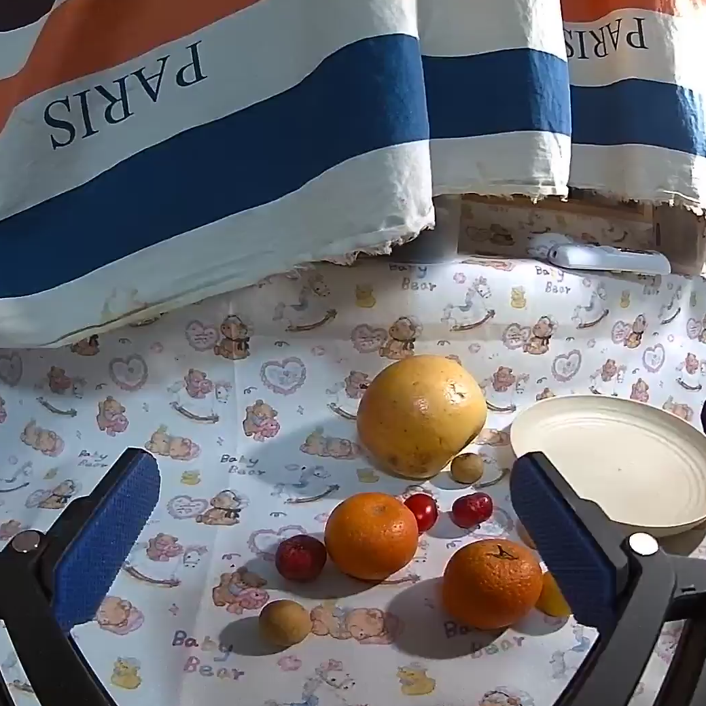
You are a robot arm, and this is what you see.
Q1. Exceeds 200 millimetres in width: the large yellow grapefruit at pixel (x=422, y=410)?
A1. no

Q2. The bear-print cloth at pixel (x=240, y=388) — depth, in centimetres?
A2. about 33.3 centimetres

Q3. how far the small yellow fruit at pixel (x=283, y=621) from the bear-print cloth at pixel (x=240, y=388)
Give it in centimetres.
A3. about 20.6 centimetres

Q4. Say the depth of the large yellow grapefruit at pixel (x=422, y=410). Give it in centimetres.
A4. about 25.3 centimetres

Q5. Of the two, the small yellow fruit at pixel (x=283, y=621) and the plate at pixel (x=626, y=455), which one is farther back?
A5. the plate

